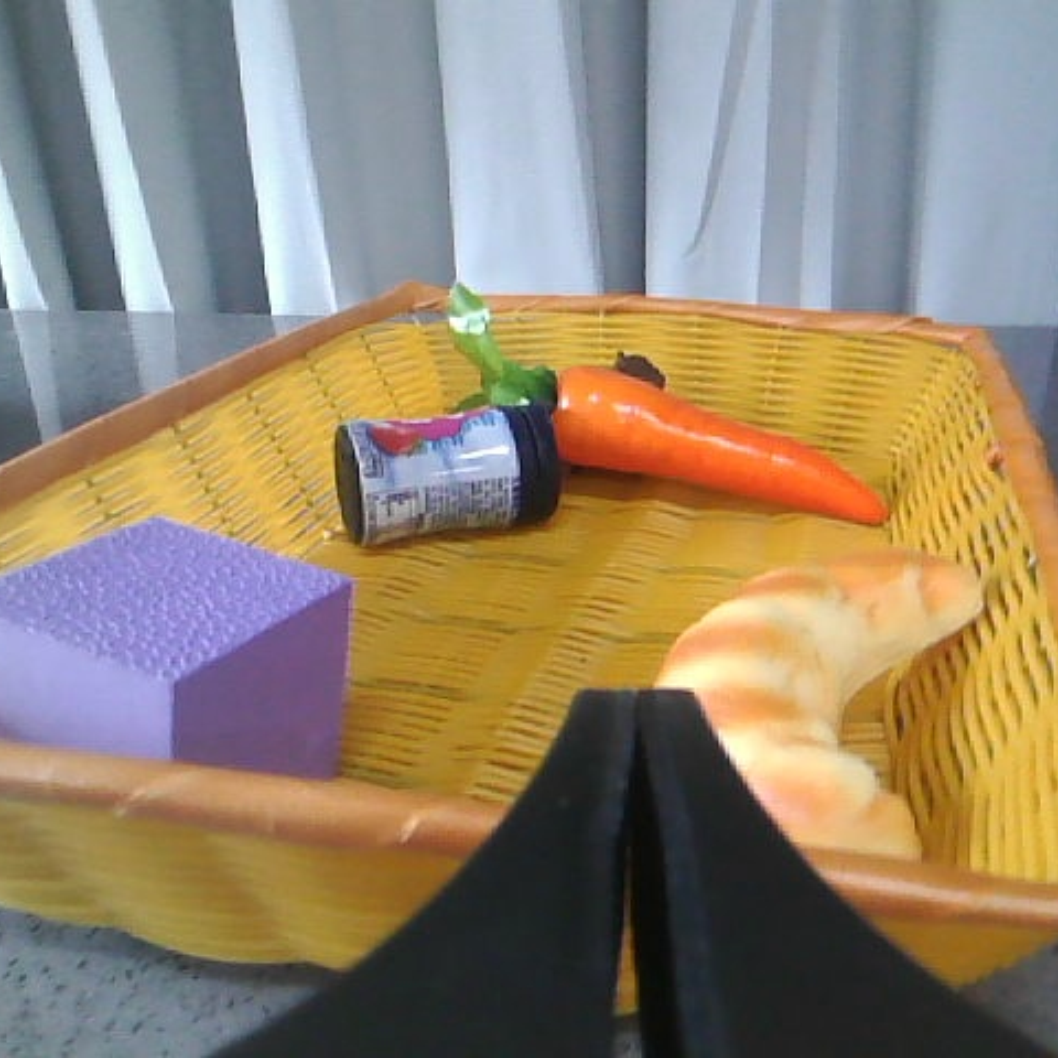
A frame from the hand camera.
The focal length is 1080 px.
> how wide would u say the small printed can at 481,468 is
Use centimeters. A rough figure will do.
4 cm.
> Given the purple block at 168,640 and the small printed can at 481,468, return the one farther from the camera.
The small printed can.
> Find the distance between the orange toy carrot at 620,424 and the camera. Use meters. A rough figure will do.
0.43 m.
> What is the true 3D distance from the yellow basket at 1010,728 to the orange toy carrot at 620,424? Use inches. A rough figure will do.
9 in.
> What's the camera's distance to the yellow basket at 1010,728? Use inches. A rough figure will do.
9 in.
